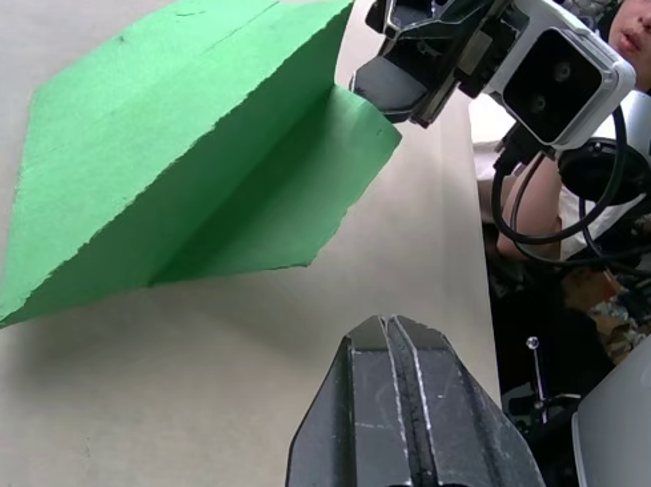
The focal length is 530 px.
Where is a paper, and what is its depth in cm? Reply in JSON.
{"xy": [200, 125], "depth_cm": 14.3}
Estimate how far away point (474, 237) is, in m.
0.40
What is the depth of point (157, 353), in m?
0.15
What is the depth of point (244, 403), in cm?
16.6
